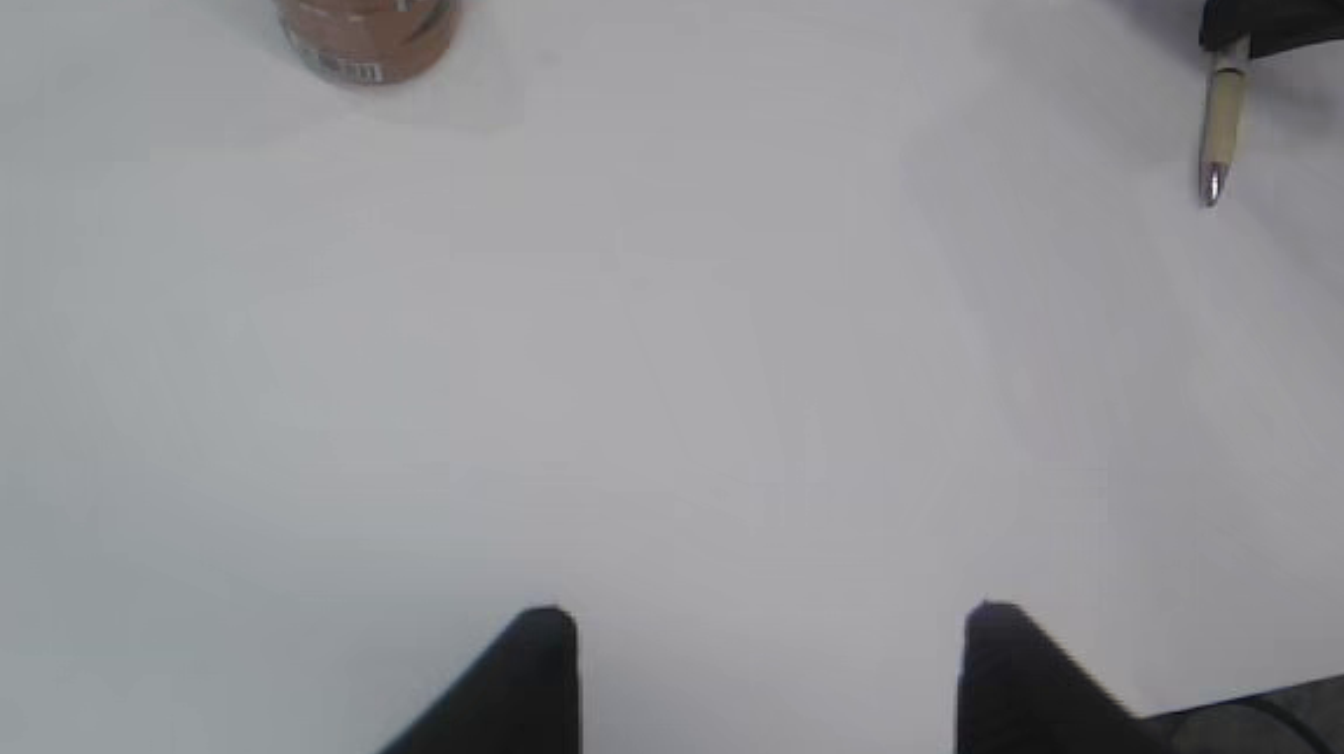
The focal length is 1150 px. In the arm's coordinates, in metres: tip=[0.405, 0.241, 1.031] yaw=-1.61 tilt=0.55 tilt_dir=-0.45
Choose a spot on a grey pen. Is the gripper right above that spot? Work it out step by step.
Grey pen: at (1230, 62)
Going straight down, the gripper lands at: (570, 584)
Gap right in the picture ≈ 0.246 m
Gap up in the picture ≈ 0.200 m
Picture right, in the arm's axes = (cos(yaw), sin(yaw)) = (cos(-1.61), sin(-1.61)) = (-0.039, -0.999)
Picture up, in the arm's axes = (-sin(yaw), cos(yaw)) = (0.999, -0.039)
Move = gap right × picture right + gap up × picture up = 0.246 × (-0.039, -0.999) + 0.200 × (0.999, -0.039) = (0.190, -0.254) m
Target = tip + move = (0.405, 0.241) + (0.190, -0.254) = (0.595, -0.013) m
Distance to move = √(0.190² + (-0.254)²) = 0.317 m
Lined up (within 0.02 m)? 0.317 ≥ 0.02, so no
